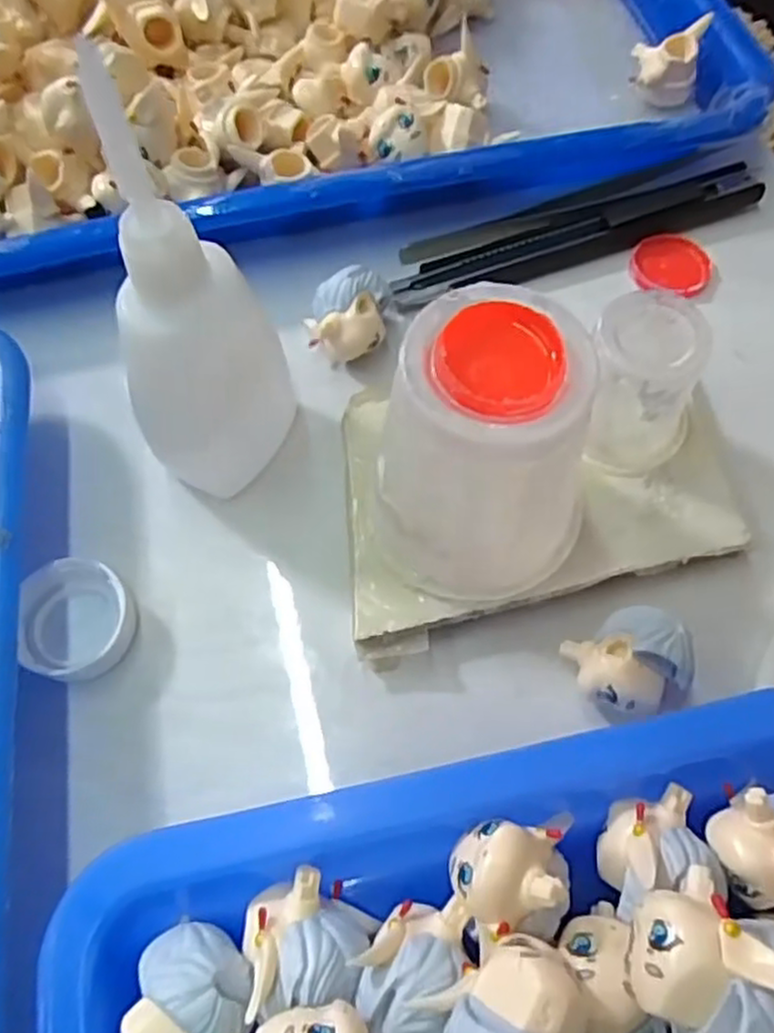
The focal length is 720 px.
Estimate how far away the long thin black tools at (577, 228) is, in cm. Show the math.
Opposite edges: (390, 289), (763, 184)
True span ~ 13.2 cm
Span in pixels = sqrt((763 - 390)**2 + (289 - 184)**2) = 387 px
Depth = focal length * true span / span in pixels = 720 * 13.2 / 387 = 24.6 cm
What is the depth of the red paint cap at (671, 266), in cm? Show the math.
Opposite edges: (629, 267), (713, 267)
True span ~ 2.8 cm
Span in pixels = 713 - 629 = 84 px
Depth = focal length * true span / span in pixels = 720 * 2.8 / 84 = 24.0 cm
